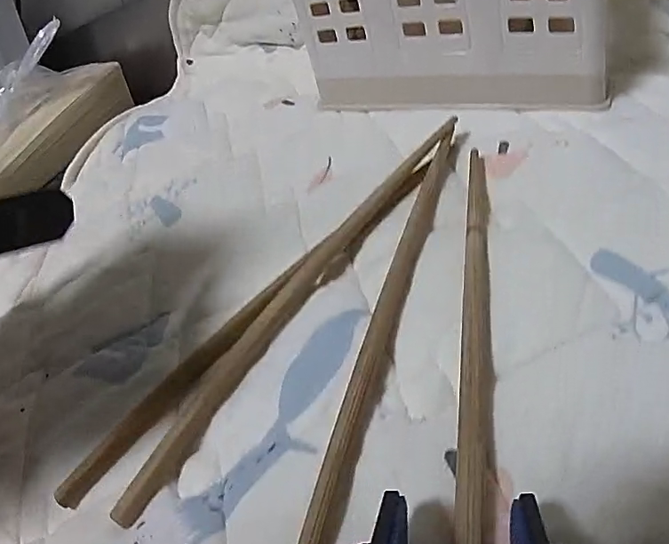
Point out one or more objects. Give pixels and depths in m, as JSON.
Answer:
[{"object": "beige perforated plastic utensil holder", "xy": [445, 7], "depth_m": 0.279}]

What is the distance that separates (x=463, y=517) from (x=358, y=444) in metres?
0.039

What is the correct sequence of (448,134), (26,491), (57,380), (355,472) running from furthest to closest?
(448,134) → (57,380) → (26,491) → (355,472)

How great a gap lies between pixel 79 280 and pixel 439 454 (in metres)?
0.228

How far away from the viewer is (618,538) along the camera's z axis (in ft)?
0.342

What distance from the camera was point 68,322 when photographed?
253mm

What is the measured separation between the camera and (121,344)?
0.734ft

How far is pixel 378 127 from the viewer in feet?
1.051

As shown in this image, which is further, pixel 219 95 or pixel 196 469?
pixel 219 95

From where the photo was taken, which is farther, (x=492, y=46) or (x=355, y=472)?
(x=492, y=46)

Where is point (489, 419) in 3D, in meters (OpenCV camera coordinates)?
(0.042, 0.040, 0.142)

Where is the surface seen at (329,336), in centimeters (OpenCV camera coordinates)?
(-0.2, 2.2, 18.6)

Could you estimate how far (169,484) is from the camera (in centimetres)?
15.8

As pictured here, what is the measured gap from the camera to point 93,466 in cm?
17.1

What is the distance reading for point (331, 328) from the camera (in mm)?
190

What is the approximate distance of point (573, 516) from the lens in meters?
0.113

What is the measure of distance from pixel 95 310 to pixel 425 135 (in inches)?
7.66

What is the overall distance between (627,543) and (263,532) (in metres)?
0.095
